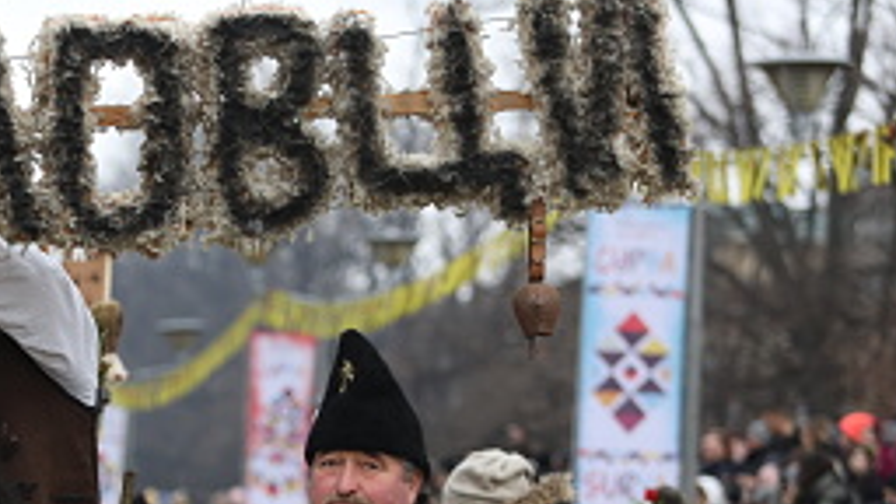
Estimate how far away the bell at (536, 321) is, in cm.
714.8
